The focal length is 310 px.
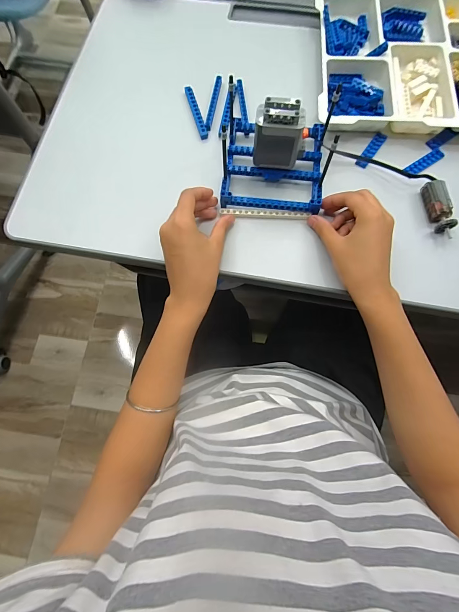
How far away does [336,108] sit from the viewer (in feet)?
1.406

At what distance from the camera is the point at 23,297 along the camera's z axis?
1.036 meters

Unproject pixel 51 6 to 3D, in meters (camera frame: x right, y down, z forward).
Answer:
(-0.794, -1.332, 1.360)

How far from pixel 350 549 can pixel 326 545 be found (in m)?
0.015

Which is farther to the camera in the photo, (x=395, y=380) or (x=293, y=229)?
(x=293, y=229)

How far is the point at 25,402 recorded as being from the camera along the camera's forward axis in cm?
93.2

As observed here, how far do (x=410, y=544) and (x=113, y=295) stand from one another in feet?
3.188

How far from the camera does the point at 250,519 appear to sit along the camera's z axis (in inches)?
8.14

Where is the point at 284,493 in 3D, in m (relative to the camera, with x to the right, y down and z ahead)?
(0.042, 0.143, 0.233)

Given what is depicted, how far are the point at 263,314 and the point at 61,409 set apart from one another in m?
0.717

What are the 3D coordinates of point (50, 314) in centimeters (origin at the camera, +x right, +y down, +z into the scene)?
(-59.4, 2.9, 101.4)

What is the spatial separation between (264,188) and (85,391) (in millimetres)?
844

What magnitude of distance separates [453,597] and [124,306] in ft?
3.224

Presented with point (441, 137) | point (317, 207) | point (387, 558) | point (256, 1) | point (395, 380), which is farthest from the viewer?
point (256, 1)

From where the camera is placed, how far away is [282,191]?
418 millimetres

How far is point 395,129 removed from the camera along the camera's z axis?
0.430m

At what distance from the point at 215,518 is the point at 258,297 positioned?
44.9 centimetres

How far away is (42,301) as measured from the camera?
1.032 m

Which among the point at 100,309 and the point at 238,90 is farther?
the point at 100,309

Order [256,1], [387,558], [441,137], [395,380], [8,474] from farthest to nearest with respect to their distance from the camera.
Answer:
[8,474] > [256,1] > [441,137] > [395,380] > [387,558]

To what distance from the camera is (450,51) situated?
1.425 ft

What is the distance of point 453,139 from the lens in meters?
0.439

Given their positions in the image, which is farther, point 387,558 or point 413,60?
point 413,60
